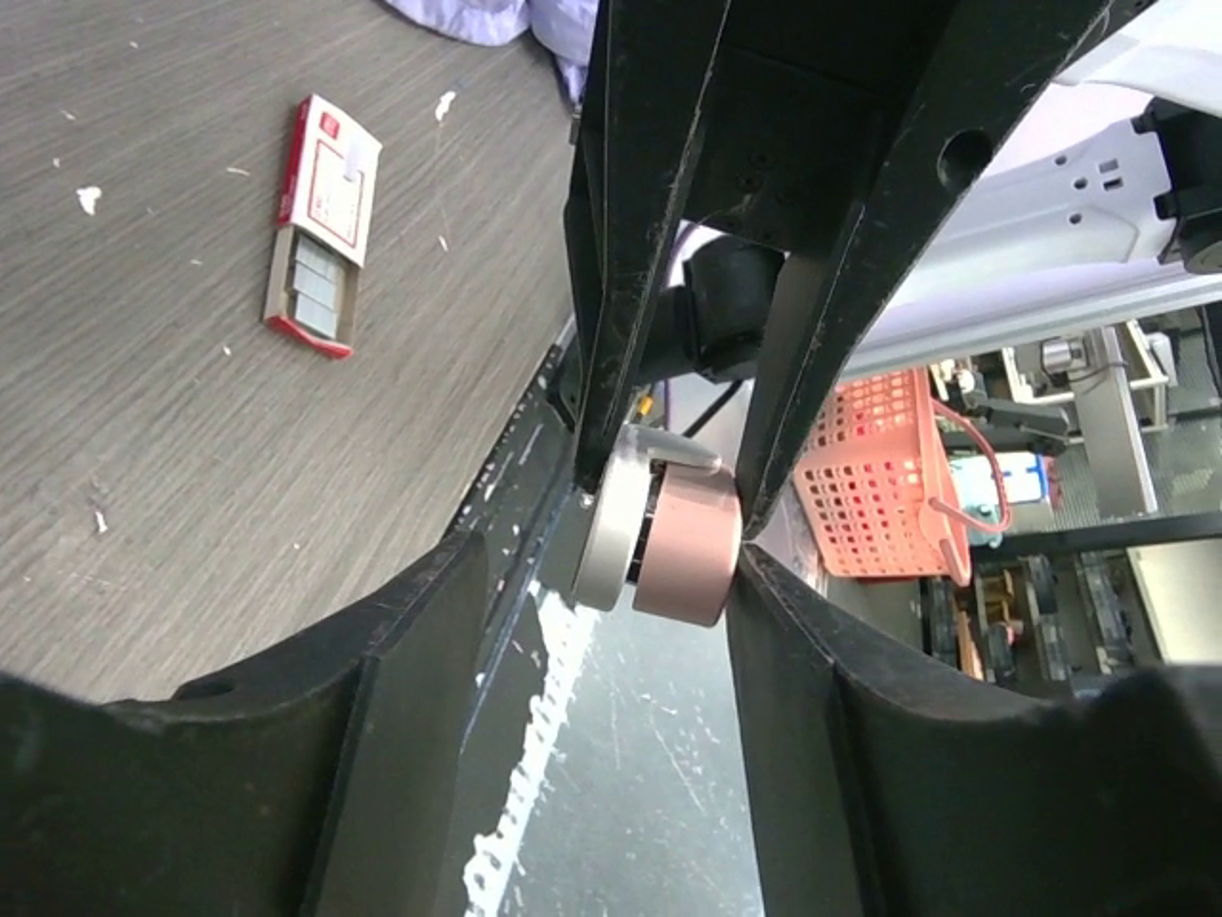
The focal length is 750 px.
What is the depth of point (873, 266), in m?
0.133
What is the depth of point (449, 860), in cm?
32.4
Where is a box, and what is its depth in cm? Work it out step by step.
Location: (333, 151)
Endpoints: (277, 220), (367, 233)
Size in pixels = sqrt((367 - 277)**2 + (233 - 220)**2) = 91 px
Actual size ~ 4.0 cm
Depth = focal length * actual size / size in pixels = 750 * 4.0 / 91 = 33.0 cm
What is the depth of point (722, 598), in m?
0.130
